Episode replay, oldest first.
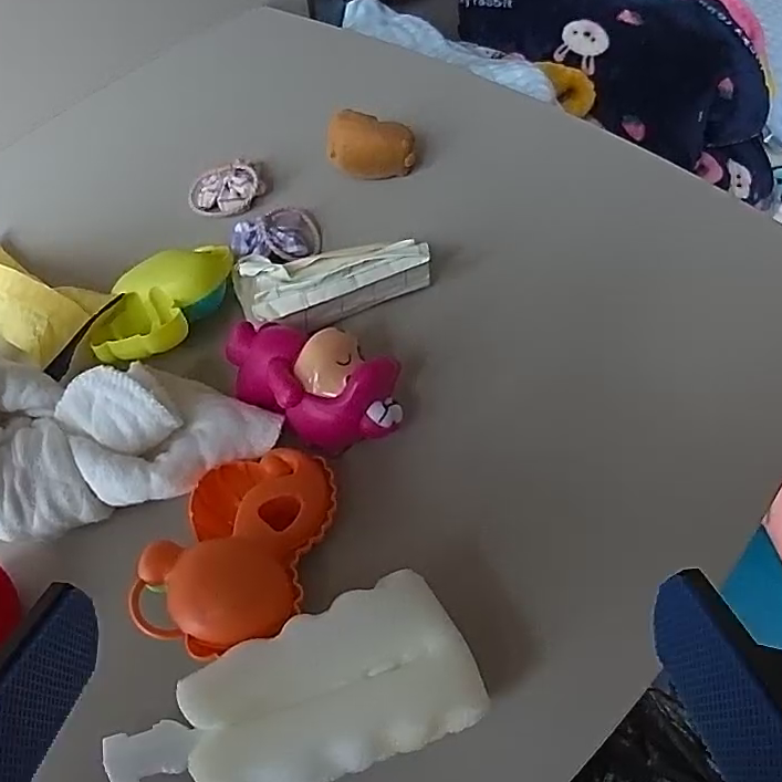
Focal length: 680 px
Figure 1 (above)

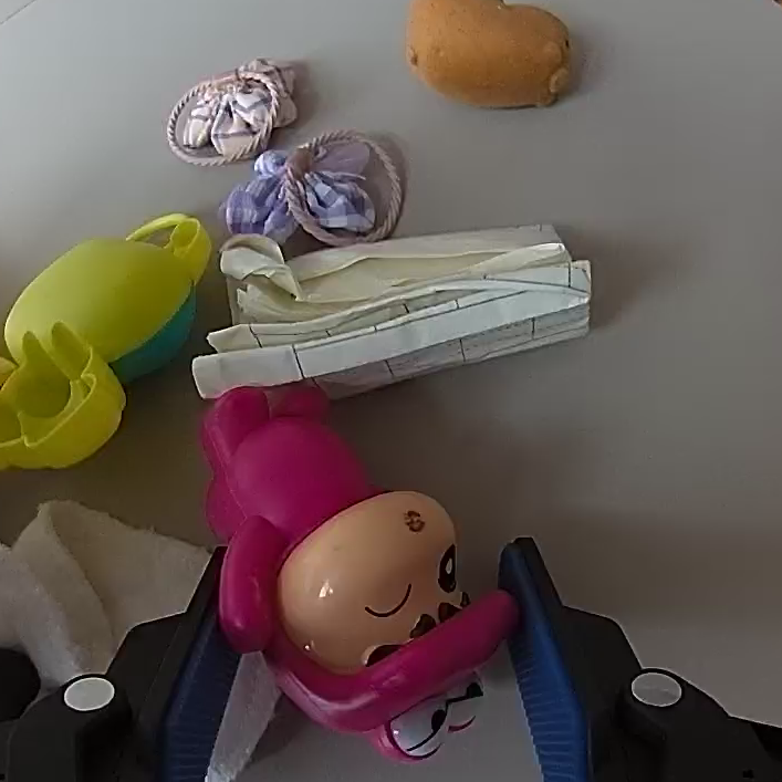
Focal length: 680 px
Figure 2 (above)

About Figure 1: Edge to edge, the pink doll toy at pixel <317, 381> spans 0.037 meters.
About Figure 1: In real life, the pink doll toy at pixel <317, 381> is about 0.070 meters long.
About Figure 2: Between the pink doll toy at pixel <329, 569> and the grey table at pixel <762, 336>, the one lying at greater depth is the grey table.
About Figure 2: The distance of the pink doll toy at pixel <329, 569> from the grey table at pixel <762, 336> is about 0.107 meters.
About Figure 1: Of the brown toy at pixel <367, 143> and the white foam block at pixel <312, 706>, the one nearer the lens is the white foam block.
